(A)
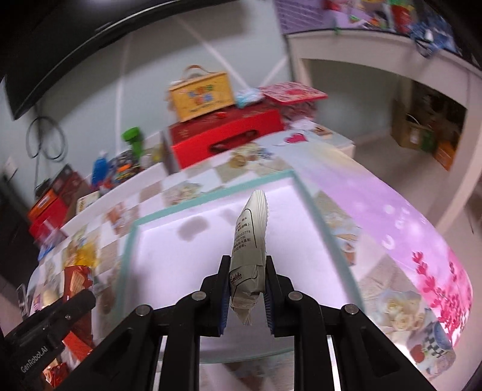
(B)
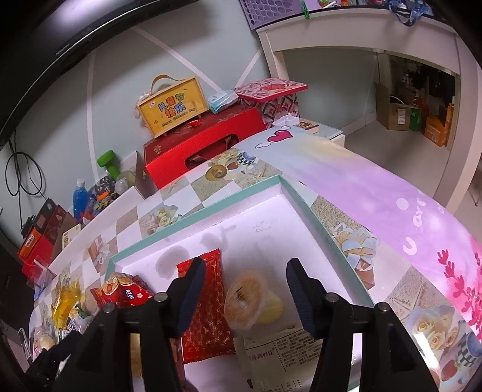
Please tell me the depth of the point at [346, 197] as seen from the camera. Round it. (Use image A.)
10 in.
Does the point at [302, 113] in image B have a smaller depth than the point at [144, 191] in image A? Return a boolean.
False
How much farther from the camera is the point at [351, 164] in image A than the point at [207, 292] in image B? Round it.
5 in.
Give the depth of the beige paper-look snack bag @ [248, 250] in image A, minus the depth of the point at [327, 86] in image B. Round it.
-28 in.
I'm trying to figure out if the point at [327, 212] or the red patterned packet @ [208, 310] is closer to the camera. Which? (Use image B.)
The red patterned packet @ [208, 310].
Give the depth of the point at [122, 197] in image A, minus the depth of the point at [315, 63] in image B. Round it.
-11 in.
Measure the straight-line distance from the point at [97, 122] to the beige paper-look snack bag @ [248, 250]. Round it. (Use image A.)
30 in.
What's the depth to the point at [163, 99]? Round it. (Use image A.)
22 in.
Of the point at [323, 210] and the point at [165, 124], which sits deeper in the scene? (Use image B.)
The point at [165, 124].
